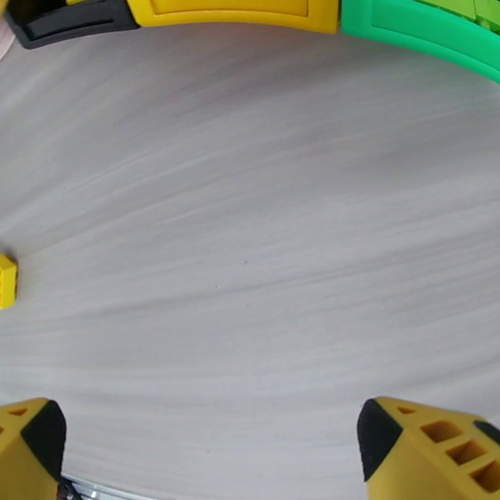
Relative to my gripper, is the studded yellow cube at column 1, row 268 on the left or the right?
left
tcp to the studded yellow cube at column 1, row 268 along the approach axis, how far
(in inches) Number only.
7.5
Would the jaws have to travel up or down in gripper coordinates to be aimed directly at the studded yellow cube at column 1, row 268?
down
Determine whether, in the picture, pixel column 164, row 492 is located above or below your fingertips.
below
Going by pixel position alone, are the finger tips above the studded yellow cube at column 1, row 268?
no
